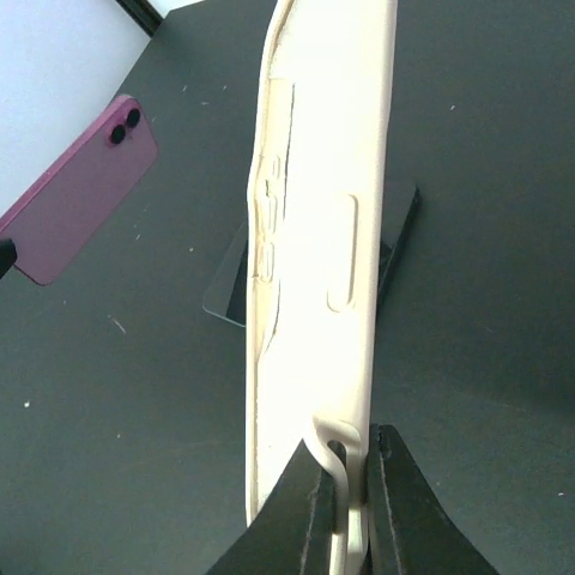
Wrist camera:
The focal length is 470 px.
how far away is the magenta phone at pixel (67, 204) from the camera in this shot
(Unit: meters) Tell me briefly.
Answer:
In this image, the depth of the magenta phone at pixel (67, 204) is roughly 0.331 m.
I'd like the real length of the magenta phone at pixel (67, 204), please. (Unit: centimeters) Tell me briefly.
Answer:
End to end, the magenta phone at pixel (67, 204) spans about 13.8 cm.
